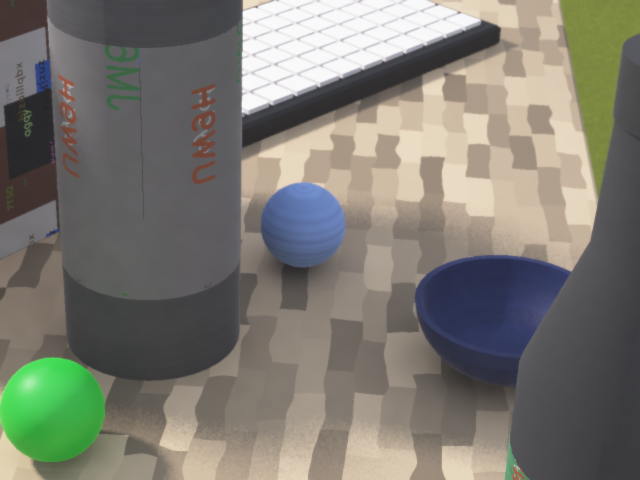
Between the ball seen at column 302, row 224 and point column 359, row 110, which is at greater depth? Point column 359, row 110 is farther.
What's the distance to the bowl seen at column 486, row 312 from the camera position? 0.663 m.
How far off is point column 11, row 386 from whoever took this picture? I'd estimate 0.558 m.
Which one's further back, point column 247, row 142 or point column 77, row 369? Looks like point column 247, row 142.
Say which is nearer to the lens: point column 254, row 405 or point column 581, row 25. Point column 254, row 405 is closer.
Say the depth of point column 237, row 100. Close to 0.588 m.
